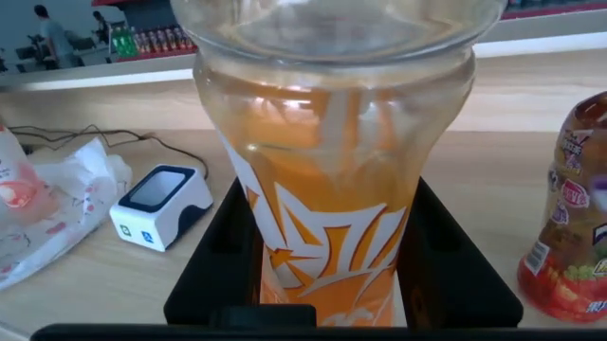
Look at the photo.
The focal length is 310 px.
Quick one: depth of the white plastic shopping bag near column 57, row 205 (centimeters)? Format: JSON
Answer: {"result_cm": 55.9}
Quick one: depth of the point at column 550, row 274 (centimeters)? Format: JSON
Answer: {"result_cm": 25.1}
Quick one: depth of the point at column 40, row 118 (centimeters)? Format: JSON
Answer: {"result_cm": 99.3}
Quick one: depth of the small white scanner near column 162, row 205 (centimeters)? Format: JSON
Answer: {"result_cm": 41.0}
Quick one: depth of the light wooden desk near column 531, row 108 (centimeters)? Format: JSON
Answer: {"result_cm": 46.4}
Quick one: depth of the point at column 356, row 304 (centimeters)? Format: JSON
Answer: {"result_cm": 9.4}
